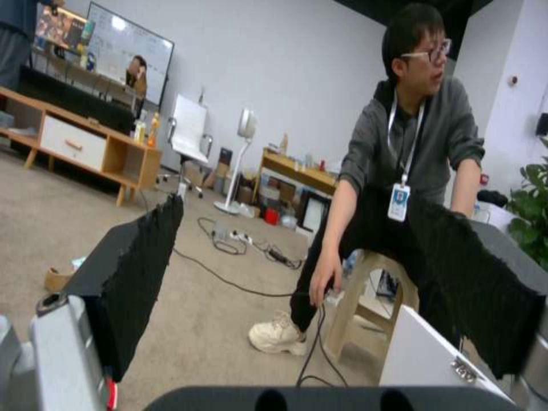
the bag at pixel (57, 278) depth ... 3.1 feet
point (325, 81) depth ... 16.9 feet
point (397, 190) depth ... 3.5 feet
point (325, 96) depth ... 16.9 feet
point (237, 333) depth ... 3.9 feet
point (298, 349) depth ... 4.0 feet
point (171, 80)/point (106, 78) farther from lens ... Point (171, 80)
